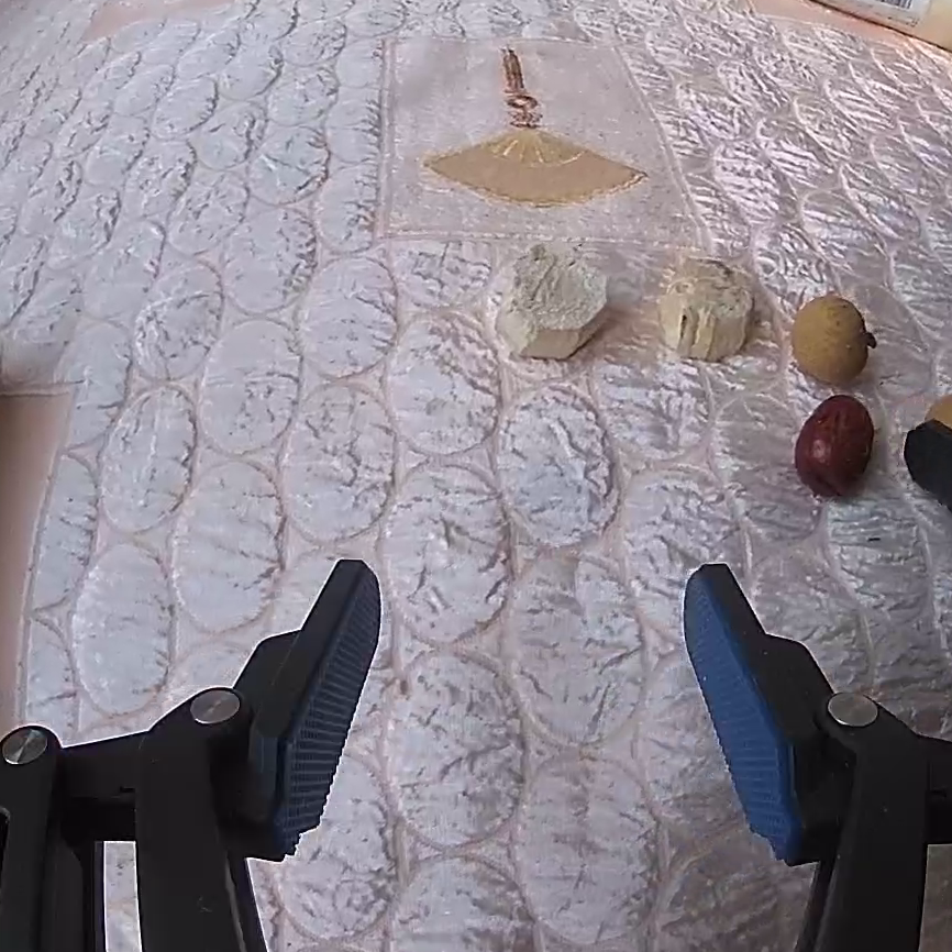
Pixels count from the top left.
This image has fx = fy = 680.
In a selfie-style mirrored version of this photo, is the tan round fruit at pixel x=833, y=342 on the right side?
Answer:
no
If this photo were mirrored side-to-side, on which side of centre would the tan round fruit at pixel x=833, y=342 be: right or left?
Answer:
left
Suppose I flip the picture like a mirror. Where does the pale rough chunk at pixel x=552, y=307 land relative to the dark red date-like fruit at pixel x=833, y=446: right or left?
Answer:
right
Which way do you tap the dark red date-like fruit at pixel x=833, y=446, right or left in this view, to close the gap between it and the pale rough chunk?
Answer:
left
